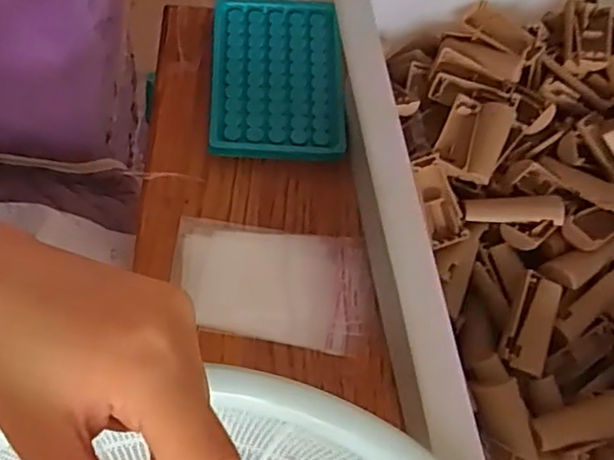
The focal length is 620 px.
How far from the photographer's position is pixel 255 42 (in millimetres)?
463

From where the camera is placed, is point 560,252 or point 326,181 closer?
point 560,252

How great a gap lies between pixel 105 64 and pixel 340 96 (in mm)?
203

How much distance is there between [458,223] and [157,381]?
247mm

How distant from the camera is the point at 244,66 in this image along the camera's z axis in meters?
0.453

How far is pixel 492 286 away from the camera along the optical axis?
36.9cm

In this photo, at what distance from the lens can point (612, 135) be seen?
0.383 metres

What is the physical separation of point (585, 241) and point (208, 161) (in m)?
0.232

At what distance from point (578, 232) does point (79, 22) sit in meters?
0.342

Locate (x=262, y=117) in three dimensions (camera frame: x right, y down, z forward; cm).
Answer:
(-3.4, -8.1, 44.2)

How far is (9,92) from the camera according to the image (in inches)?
16.76

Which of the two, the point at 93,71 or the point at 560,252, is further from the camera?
the point at 93,71

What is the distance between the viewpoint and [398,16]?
412 mm

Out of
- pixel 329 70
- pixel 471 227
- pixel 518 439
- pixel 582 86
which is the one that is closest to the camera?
pixel 518 439

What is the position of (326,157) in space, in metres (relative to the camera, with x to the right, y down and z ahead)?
(0.009, -0.050, 0.439)

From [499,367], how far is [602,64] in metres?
0.187

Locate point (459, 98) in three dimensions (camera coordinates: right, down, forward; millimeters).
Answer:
(83, -77, 388)

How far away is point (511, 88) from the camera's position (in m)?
0.403

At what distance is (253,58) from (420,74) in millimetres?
124

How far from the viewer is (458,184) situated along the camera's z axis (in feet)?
1.251

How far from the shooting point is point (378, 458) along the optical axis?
0.267m

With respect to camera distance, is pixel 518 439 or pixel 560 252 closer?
pixel 518 439

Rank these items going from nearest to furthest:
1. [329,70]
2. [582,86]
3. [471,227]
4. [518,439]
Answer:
[518,439]
[471,227]
[582,86]
[329,70]
